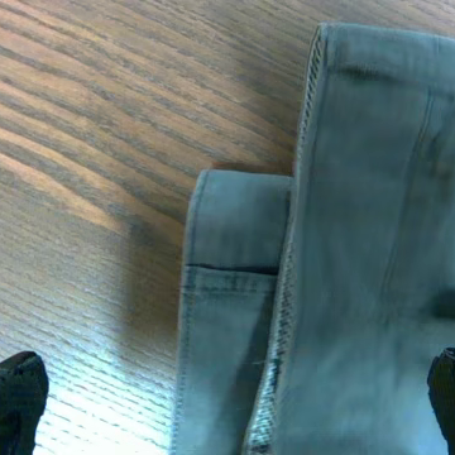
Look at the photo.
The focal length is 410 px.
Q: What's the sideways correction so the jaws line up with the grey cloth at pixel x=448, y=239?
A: right 9.9 cm
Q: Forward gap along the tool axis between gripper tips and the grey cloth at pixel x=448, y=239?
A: 10.0 cm
